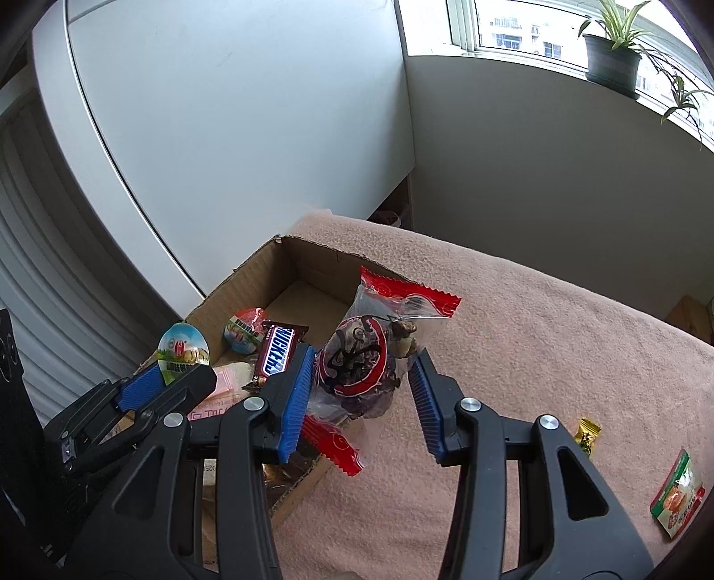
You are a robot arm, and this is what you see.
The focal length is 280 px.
Relative to the spot at (258, 451), how far back does the spot at (381, 288) sit? Tell me briefly.
Answer:
About 61 millimeters further away.
How far back from the lens is the spot at (218, 397)? Tell me briefly.
Answer:
The spot at (218, 397) sits about 177 millimeters away.
So how far away from us is the spot at (576, 340) in this picture? Tell me briefly.
Answer:
About 191 millimeters.
Of the spot at (447, 79) and the spot at (253, 449), which sits deeper in the scene? Tell me briefly.
Answer:
Probably the spot at (447, 79).
